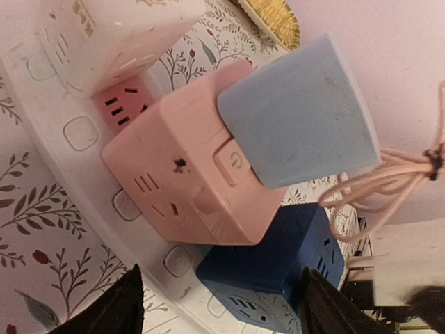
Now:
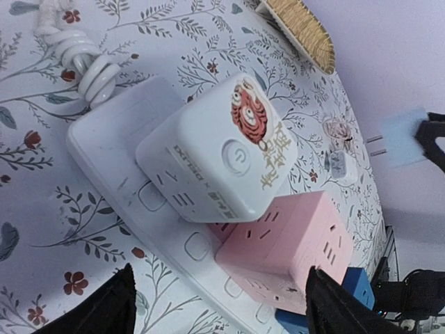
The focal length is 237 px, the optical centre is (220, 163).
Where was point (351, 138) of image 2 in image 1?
hidden
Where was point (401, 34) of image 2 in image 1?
[373, 16]
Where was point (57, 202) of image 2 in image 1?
out of view
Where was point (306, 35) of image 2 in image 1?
[269, 13]
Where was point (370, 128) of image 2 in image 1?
hidden
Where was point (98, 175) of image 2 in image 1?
out of view
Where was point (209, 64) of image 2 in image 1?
hidden
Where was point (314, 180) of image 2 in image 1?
hidden
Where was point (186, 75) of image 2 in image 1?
hidden
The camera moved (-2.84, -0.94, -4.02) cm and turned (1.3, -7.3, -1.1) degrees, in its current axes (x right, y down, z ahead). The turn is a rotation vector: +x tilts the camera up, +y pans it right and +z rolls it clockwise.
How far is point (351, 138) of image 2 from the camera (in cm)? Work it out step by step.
In image 1: hidden, so can't triangulate
Depth ≈ 40.5 cm
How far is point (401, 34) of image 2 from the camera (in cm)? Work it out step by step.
In image 1: (373, 16)
Lens distortion: too large to triangulate
Depth ≈ 35.3 cm
